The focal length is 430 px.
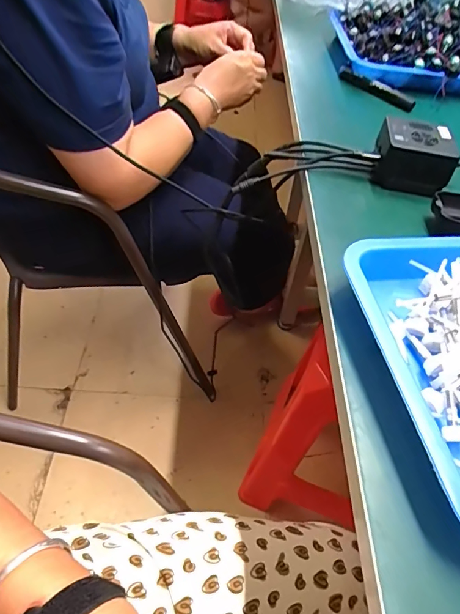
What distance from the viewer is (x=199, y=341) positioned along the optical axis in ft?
4.459

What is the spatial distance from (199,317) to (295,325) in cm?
30.0

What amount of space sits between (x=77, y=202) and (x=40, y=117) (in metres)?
0.139

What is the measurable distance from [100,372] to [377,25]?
98.8 cm

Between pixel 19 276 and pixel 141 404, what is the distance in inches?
17.14

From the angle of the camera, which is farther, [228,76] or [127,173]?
[228,76]

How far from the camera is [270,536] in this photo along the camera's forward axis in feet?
1.480

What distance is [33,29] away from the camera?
0.550 meters

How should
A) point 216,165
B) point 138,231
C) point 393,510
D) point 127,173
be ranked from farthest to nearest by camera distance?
point 216,165 > point 138,231 > point 127,173 > point 393,510

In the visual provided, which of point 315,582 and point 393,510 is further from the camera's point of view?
point 315,582

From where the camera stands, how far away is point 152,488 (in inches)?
18.57

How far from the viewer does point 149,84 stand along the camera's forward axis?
2.457 ft

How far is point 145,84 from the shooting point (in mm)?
742

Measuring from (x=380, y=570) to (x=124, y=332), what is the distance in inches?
44.78

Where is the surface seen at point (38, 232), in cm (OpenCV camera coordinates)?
(-32.7, -12.4, 76.7)

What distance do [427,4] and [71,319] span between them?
112.9 cm

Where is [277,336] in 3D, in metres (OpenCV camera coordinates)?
(0.148, 0.095, 1.335)

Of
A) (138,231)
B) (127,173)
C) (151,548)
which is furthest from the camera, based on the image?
(138,231)

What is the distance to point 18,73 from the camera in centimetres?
53.4

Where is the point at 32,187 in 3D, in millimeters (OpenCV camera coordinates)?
(-282, -167, 651)

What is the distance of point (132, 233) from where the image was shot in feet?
2.518

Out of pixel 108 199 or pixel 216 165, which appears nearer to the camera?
pixel 108 199

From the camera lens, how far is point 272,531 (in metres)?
0.459
